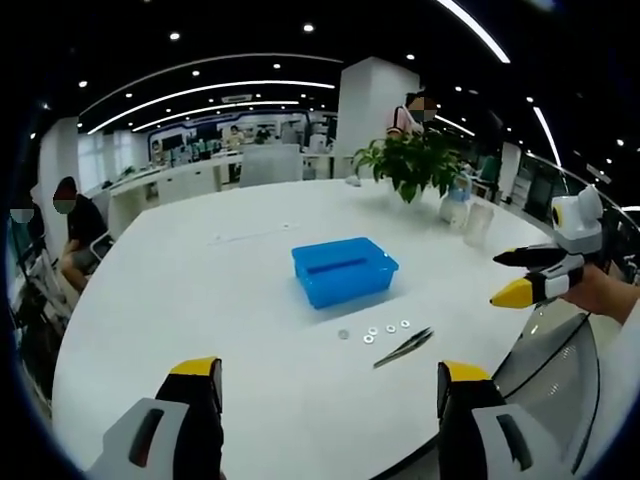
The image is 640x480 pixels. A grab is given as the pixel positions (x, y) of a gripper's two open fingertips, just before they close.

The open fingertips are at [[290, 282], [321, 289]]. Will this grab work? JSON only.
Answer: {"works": false, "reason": "off_balance"}

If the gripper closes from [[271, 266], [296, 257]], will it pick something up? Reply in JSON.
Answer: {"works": false, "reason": "slips"}

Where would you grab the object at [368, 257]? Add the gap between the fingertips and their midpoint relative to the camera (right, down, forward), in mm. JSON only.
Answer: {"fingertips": [[291, 292], [319, 280]], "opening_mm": 57, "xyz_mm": [-42, 47, 356]}

